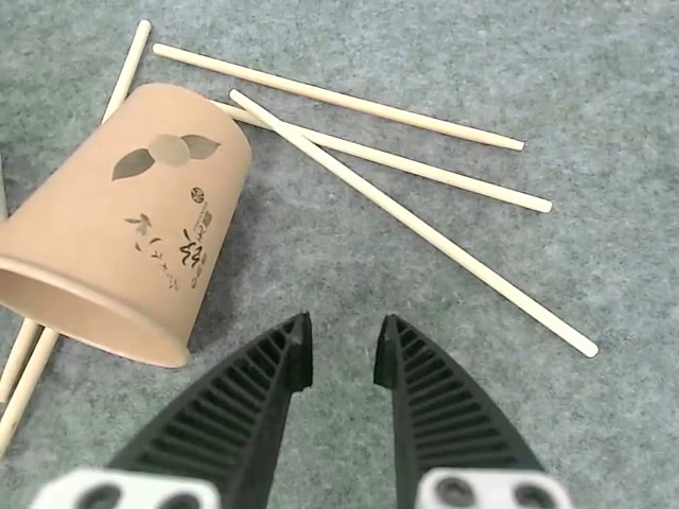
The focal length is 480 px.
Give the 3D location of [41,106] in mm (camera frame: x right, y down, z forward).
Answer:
(-145, -71, 240)

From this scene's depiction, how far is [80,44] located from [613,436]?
0.303 metres

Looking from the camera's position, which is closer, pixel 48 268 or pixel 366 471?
pixel 48 268

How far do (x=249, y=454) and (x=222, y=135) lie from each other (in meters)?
0.127

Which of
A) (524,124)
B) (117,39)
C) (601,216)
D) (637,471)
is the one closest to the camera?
(637,471)

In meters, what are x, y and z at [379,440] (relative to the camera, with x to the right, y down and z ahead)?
(0.016, 0.070, 0.176)

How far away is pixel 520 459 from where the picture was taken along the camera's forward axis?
83mm

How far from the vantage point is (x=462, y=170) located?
222 millimetres

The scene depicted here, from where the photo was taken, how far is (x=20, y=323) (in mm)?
199

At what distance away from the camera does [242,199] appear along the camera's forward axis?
218 millimetres

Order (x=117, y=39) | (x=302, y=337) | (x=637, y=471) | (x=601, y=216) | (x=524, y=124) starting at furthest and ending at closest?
(x=117, y=39) > (x=524, y=124) > (x=601, y=216) > (x=637, y=471) > (x=302, y=337)

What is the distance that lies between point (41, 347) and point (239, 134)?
11.4cm

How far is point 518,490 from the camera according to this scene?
7.4cm

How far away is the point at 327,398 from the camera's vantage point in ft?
0.598

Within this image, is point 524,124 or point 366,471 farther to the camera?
point 524,124

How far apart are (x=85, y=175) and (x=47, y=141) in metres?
0.106

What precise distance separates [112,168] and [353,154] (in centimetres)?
10.9

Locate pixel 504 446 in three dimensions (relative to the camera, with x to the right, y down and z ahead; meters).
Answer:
(0.030, 0.035, 0.086)

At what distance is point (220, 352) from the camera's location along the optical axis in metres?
0.191

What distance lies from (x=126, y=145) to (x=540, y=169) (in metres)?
0.173

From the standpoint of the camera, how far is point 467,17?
10.19 inches

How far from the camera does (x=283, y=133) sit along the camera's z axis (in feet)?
0.739
